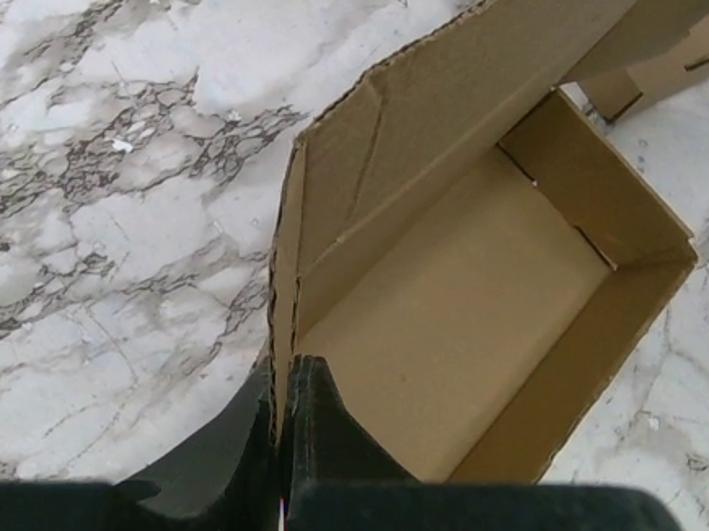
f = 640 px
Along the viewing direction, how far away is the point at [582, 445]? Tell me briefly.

Relative to the camera, the point at [582, 445] sits at a depth of 30.6 cm.

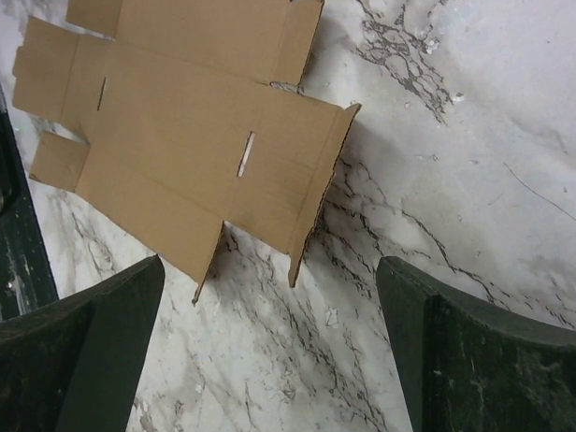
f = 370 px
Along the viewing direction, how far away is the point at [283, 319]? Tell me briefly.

Relative to the camera, the point at [283, 319] sits at a depth of 22.1 cm.

